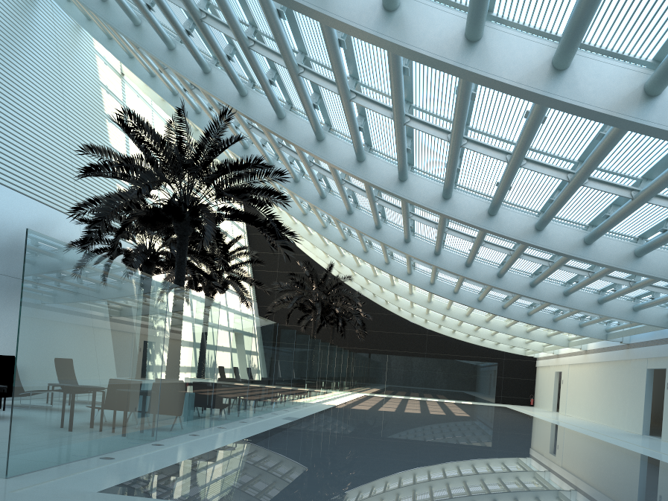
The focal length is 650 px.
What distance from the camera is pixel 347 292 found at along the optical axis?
32.9 m

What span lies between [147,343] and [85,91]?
17240mm

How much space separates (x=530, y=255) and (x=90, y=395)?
11256 millimetres

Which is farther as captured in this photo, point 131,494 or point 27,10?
point 27,10

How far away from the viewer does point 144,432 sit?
9.85 metres

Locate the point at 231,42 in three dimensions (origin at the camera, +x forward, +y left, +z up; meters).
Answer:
(12.81, 1.90, 3.79)

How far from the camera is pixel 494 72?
7.25m

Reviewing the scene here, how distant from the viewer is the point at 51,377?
732cm

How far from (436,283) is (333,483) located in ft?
58.3

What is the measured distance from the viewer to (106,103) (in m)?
26.2

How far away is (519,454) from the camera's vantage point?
12.9 m

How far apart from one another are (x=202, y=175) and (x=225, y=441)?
657 centimetres

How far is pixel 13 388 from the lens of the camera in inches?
262

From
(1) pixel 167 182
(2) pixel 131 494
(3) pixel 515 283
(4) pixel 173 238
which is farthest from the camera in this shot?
(4) pixel 173 238

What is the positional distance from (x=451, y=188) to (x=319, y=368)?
646 inches

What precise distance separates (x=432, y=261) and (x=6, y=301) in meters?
11.7

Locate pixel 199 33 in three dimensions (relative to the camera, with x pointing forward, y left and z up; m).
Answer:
(13.64, 2.65, 4.20)

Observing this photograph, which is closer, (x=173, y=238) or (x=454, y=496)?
(x=454, y=496)

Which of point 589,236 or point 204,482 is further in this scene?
point 589,236

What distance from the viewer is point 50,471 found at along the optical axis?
7.05 metres

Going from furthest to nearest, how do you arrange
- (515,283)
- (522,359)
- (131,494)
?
(522,359), (515,283), (131,494)

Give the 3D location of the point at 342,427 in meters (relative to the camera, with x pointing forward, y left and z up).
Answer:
(15.97, -0.21, -4.46)

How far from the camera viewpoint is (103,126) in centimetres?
2551
